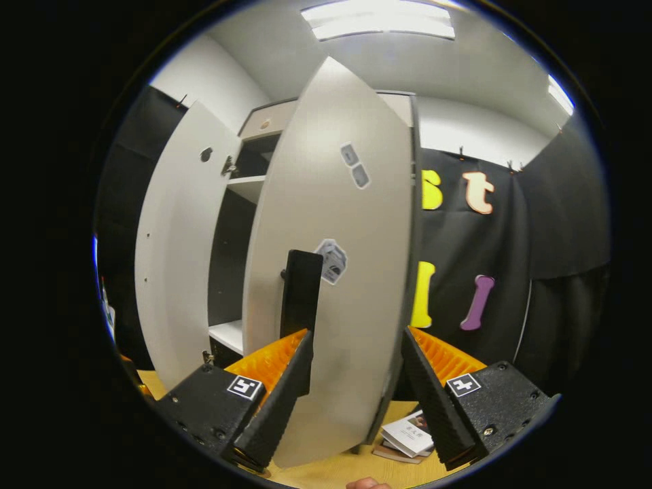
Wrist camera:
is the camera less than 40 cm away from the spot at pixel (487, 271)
no
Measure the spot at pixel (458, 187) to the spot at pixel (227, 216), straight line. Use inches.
38.3 in or so.
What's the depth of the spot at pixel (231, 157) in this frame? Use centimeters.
The spot at pixel (231, 157) sits about 50.1 cm away.
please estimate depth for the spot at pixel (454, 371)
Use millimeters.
Looks like 69 mm.
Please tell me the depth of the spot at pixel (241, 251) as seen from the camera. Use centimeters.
About 65.1 cm from the camera.
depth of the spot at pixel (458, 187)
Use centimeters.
Roughly 78.9 cm.
